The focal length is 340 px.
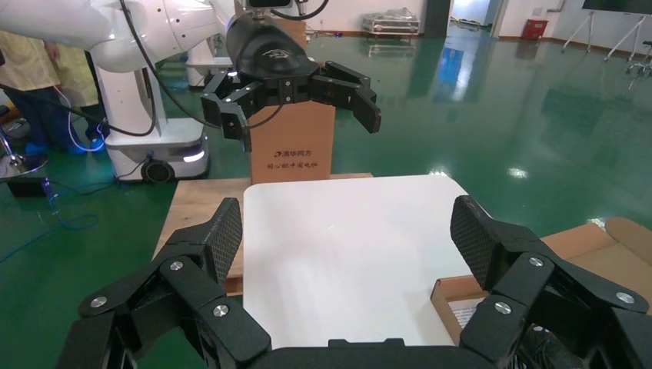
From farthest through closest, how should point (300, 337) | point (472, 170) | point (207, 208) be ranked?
point (472, 170), point (207, 208), point (300, 337)

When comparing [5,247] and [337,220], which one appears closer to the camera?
[337,220]

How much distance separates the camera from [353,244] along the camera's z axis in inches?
28.49

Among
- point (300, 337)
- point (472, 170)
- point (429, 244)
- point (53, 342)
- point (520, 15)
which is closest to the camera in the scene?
point (300, 337)

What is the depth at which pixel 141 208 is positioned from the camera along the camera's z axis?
213.2cm

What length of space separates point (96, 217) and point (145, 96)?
2.819 feet

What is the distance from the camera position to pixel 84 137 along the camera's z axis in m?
3.029

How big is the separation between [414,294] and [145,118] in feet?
7.685

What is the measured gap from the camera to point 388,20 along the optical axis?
7742 millimetres

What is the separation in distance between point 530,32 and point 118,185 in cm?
923.6

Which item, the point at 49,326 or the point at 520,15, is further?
the point at 520,15

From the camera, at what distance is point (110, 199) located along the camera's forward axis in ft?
7.280

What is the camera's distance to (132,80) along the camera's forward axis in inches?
86.61

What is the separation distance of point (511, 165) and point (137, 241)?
2.801 m

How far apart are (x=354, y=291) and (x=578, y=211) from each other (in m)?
2.308

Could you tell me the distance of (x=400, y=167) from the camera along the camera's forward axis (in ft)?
9.016

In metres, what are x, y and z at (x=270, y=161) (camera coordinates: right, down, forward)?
(-0.300, -0.142, 1.743)

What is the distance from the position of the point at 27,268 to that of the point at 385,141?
8.795 feet

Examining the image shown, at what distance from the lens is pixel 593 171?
2.713m

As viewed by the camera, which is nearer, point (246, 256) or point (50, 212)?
point (246, 256)

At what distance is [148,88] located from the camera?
7.502 feet

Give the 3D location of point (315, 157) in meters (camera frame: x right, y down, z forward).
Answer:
(-0.066, -0.160, 1.768)

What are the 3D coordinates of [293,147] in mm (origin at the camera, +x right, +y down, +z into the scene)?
(-178, -206, 1716)
